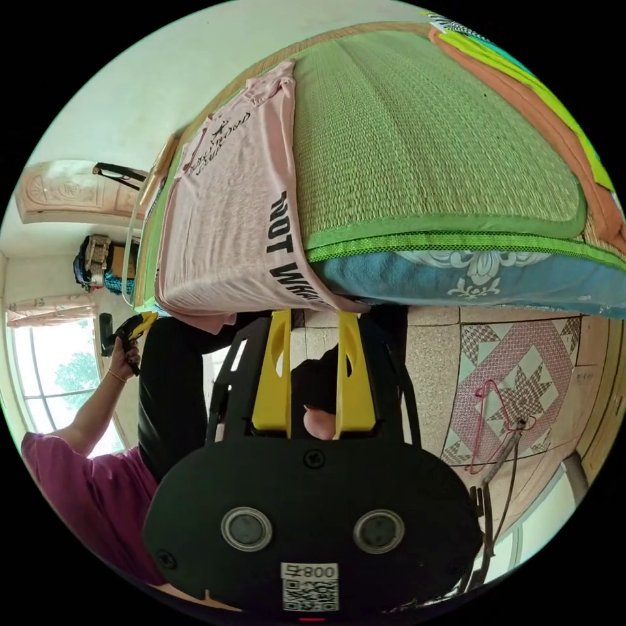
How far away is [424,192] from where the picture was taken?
120 mm

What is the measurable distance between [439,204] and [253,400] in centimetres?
18.9

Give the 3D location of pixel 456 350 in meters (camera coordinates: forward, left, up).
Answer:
(0.585, -0.554, -0.124)

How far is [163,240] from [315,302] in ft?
2.218

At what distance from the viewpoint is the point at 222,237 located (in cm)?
27.2

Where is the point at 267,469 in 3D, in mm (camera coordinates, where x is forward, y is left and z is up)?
(41, 14, -43)

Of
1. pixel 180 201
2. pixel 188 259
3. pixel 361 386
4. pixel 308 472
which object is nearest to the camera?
pixel 308 472

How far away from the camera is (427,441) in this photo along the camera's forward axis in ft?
2.106

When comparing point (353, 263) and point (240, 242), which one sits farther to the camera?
point (240, 242)

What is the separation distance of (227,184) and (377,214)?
12.86 inches

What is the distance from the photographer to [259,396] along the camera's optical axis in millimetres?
68

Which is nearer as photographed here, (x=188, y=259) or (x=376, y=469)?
(x=376, y=469)

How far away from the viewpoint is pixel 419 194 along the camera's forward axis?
0.122m

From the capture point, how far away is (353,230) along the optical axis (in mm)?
155

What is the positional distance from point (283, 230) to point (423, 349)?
70.6 cm

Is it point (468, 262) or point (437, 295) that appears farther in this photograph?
point (437, 295)

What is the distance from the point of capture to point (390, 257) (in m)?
0.159

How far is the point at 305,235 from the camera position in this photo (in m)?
0.183

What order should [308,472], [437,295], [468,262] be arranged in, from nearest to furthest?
[308,472], [468,262], [437,295]

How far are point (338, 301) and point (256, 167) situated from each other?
0.884 feet

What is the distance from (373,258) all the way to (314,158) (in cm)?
15.6

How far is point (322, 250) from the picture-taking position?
0.176m

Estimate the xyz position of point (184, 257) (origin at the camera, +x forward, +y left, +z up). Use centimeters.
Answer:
(37.2, 32.3, 15.0)
